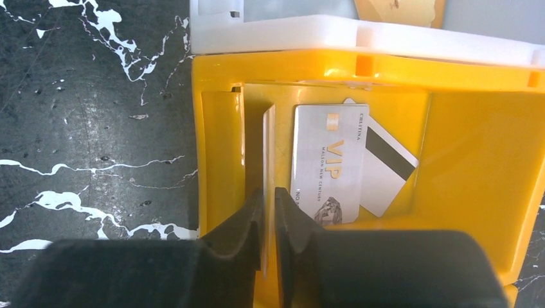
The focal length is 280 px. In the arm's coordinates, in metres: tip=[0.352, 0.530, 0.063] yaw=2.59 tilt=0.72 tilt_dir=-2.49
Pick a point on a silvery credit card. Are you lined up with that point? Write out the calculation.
Silvery credit card: at (330, 126)
Spot straight below the gripper: (269, 192)
Gap right in the picture ≈ 0.049 m
Gap up in the picture ≈ 0.030 m
Picture right, in the arm's axes = (cos(yaw), sin(yaw)) = (cos(2.59), sin(2.59)) = (-0.852, 0.524)
Picture up, in the arm's axes = (-sin(yaw), cos(yaw)) = (-0.524, -0.852)
Move = gap right × picture right + gap up × picture up = 0.049 × (-0.852, 0.524) + 0.030 × (-0.524, -0.852) = (-0.057, 0.000) m
Goal = tip + move = (0.352, 0.530) + (-0.057, 0.000) = (0.295, 0.530) m
Length of the move = √((-0.057)² + 0.000²) = 0.057 m
Lined up (within 0.02 m)? 0.057 ≥ 0.02, so no
